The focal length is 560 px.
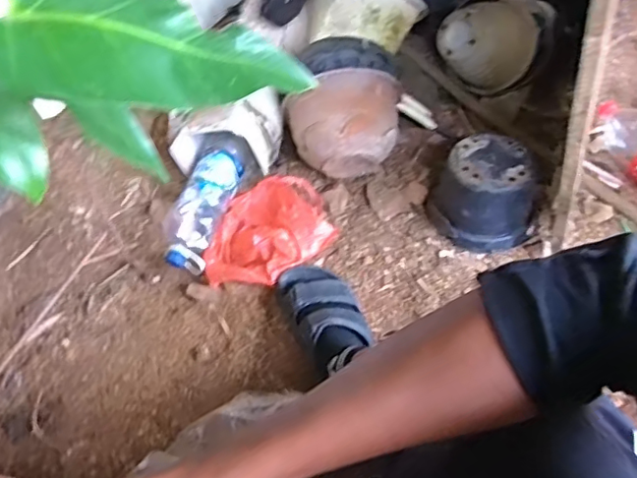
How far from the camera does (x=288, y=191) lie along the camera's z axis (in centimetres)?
100.8

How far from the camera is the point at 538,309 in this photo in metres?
0.291

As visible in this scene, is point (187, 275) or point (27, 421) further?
point (187, 275)

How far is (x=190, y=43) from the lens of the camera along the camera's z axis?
1.193 feet

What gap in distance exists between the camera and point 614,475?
32.8 centimetres

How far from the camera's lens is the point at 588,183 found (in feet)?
3.321

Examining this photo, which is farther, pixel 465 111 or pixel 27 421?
pixel 465 111

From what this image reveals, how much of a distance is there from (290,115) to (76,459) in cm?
64.8

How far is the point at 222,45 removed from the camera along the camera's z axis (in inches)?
14.73

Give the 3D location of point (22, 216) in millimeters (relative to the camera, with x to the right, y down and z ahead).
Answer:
(-555, -41, 1054)

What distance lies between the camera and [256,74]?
369 millimetres

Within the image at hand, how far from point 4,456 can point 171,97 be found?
703 millimetres

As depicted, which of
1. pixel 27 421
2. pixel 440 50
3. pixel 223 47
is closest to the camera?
pixel 223 47

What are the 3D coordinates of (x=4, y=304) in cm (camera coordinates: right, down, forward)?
(-54.6, 11.4, 97.8)

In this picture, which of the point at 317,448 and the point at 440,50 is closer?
the point at 317,448

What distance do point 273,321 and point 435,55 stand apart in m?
0.634

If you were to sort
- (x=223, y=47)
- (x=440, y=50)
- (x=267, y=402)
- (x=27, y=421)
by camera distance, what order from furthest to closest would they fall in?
(x=440, y=50) → (x=27, y=421) → (x=267, y=402) → (x=223, y=47)

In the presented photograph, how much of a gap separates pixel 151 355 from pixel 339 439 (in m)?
0.665

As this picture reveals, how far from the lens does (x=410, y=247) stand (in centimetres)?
95.1

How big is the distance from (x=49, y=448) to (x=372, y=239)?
23.42 inches

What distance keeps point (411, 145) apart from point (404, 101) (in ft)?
0.349

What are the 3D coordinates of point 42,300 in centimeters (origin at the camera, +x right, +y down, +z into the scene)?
(-48.2, 10.7, 98.3)

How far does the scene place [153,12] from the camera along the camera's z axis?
358 millimetres
